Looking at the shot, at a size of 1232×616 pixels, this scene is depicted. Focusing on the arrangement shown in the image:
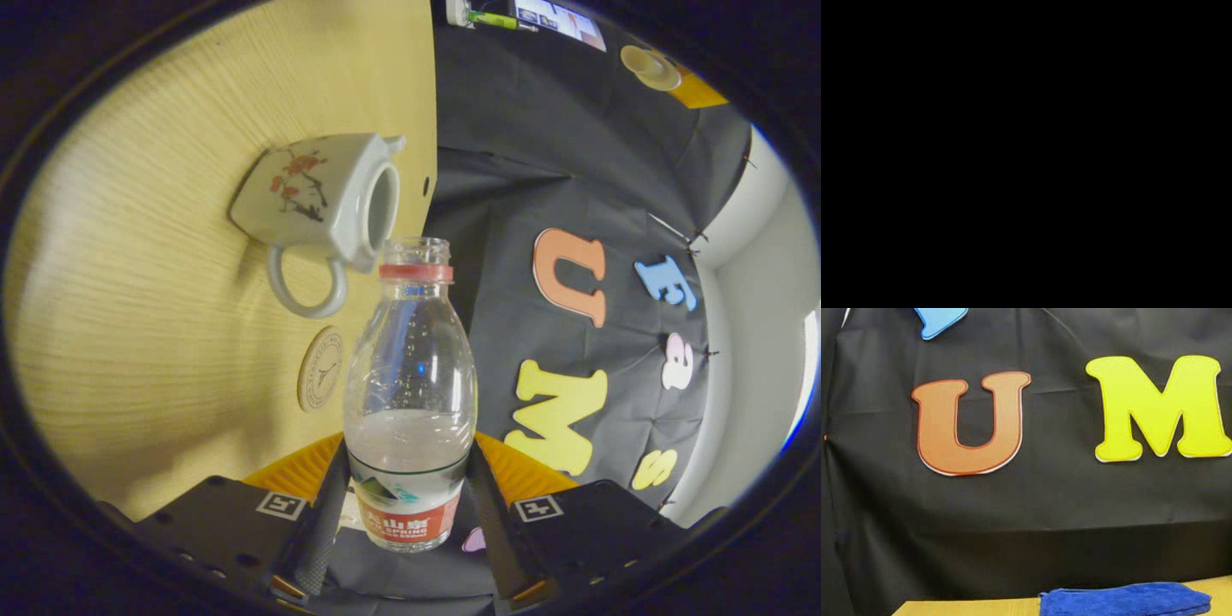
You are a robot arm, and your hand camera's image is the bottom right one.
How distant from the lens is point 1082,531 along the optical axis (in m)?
0.737

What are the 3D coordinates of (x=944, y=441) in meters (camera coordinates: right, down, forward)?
(-0.200, -0.062, 0.821)

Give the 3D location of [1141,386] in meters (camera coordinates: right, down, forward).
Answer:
(0.279, -0.221, 0.787)

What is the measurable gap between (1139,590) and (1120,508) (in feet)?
0.695

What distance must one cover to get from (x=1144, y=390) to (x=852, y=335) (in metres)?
0.881

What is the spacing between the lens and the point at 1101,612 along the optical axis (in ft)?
1.811

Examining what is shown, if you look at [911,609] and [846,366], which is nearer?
[911,609]

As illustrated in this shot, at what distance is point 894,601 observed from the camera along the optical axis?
2.495 ft

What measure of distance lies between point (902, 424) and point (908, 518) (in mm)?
278

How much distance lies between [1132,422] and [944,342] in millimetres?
568

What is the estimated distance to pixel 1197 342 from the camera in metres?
0.789

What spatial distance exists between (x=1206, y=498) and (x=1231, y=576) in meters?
0.256

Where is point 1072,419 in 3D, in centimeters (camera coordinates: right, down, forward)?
(10.7, -11.8, 79.9)

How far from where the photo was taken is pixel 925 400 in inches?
33.64

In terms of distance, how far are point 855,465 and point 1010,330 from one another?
0.577 meters

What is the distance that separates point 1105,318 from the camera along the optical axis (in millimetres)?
836

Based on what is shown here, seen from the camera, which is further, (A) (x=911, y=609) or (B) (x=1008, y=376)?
(B) (x=1008, y=376)

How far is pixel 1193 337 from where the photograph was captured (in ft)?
2.606

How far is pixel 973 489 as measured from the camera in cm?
78.6

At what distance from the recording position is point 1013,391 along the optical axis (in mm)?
837

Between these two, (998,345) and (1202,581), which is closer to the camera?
(1202,581)
